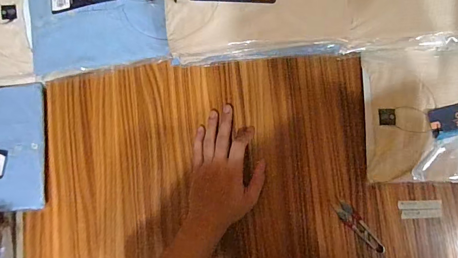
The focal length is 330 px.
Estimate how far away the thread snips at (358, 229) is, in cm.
51.5
